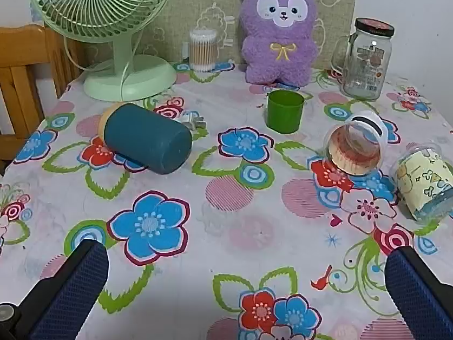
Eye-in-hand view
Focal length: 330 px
Looking at this photo, which side of the white cup seen at 355,144 holds the purple plush rabbit, right or left? Answer: Left
If you cut out the teal cup seen at 148,138 and the white cup seen at 355,144 and pasted them in a row keeping their left-to-right order, which would be leftmost, the teal cup seen at 148,138 or the white cup seen at 355,144? Answer: The teal cup
If the screen darkens row by row starting at the bottom, which of the purple plush rabbit or the small green cup seen at 285,110 goes dark first? Answer: The small green cup
For someone opposite the camera, to bring the purple plush rabbit closer to the teal cup seen at 148,138, should I say move it to your right or left? Answer: Right
